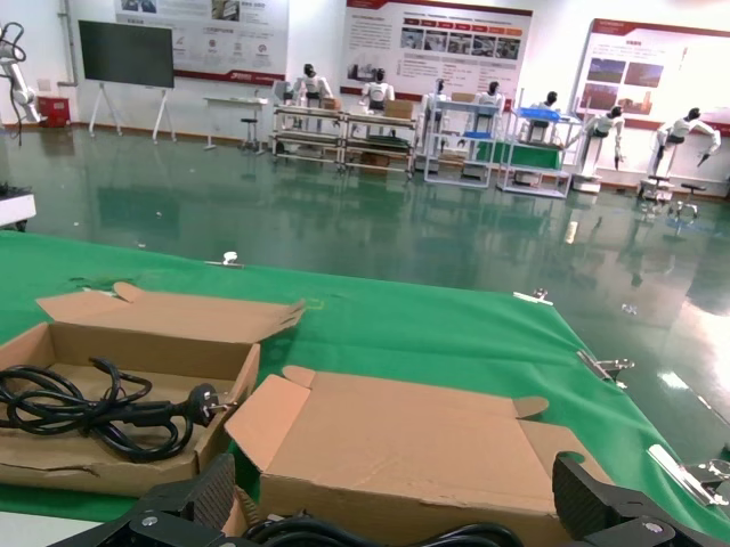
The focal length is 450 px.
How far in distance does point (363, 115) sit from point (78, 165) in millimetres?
3518

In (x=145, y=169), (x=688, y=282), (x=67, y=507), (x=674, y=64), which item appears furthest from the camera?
(x=674, y=64)

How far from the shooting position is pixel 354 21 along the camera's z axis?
6.189 metres

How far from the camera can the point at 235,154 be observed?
21.337 ft

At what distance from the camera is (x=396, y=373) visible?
0.576 metres

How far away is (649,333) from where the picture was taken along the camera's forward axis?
289.3cm

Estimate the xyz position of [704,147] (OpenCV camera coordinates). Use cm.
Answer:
(472.6, -181.1, 619.7)

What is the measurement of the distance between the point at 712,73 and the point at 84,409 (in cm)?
791.6

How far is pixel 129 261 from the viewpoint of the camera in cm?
84.5

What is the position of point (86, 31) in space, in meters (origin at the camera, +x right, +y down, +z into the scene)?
(-3.811, -3.326, 5.984)

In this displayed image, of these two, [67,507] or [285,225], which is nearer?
[67,507]

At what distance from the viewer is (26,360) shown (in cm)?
47.0

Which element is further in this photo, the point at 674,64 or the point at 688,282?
the point at 674,64

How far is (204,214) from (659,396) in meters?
3.752

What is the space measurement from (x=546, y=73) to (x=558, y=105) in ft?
1.520

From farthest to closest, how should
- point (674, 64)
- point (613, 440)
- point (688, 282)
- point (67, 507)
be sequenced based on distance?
point (674, 64) → point (688, 282) → point (613, 440) → point (67, 507)

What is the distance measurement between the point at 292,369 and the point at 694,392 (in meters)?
2.578

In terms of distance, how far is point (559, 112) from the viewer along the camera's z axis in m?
5.945

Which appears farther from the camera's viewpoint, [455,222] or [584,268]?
[455,222]

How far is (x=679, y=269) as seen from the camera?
420.4 cm

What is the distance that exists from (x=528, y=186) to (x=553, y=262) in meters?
2.802

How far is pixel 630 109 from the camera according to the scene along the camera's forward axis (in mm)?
6135

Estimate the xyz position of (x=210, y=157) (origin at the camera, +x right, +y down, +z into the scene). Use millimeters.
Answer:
(-2160, -1635, 6130)
